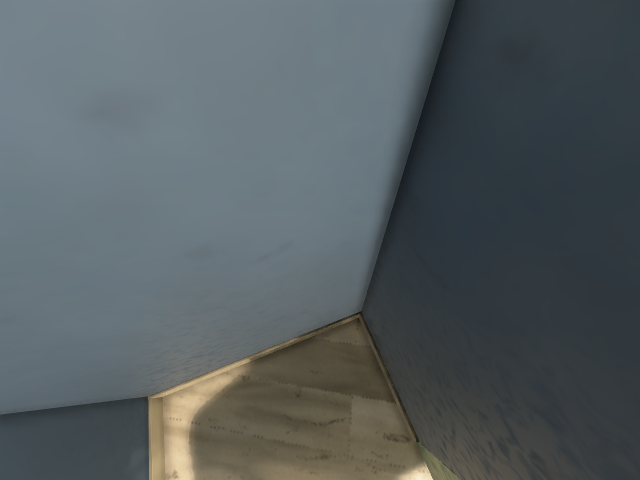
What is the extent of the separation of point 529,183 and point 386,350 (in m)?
0.798

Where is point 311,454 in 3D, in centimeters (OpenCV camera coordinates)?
(-3.2, 79.9, 90.5)

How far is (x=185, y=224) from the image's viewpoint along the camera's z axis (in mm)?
267

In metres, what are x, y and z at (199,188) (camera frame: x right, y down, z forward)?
(-0.116, -0.050, 0.234)

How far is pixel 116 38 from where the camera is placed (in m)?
0.133

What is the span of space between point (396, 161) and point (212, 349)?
73.7 cm

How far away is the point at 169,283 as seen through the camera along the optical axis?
352 millimetres

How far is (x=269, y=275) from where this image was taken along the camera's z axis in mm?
447

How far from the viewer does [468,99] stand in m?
0.195

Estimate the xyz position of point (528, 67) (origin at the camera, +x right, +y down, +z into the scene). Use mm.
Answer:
(127, -105, 148)

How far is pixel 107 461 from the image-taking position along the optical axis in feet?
2.431

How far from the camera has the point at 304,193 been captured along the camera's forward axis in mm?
293

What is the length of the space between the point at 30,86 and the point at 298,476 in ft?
3.943

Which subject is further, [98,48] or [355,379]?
[355,379]

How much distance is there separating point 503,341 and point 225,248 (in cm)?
34.2

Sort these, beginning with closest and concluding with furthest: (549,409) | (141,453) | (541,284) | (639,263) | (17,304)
(639,263) < (541,284) < (549,409) < (17,304) < (141,453)

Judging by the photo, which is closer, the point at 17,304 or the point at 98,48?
the point at 98,48

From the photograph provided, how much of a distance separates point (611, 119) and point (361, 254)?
1.357ft

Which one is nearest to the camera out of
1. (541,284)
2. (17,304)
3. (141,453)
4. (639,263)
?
(639,263)

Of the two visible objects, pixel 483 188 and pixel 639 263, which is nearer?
pixel 639 263

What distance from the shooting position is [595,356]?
16.9cm

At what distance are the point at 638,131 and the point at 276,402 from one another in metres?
1.179

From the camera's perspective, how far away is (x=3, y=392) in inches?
18.18
